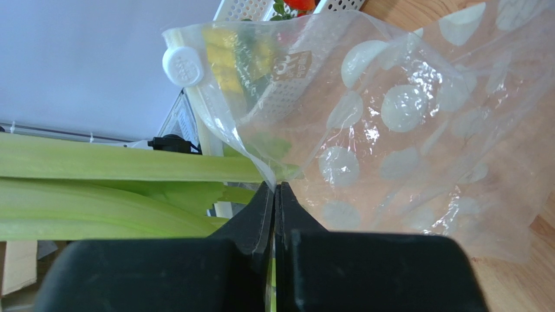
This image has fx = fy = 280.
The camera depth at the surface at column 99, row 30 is 589 mm.
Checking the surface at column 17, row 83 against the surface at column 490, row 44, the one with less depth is the surface at column 490, row 44.
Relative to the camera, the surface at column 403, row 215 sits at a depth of 277 mm.
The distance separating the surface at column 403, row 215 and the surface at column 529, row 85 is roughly 161 mm.
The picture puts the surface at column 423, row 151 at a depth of 258 mm.
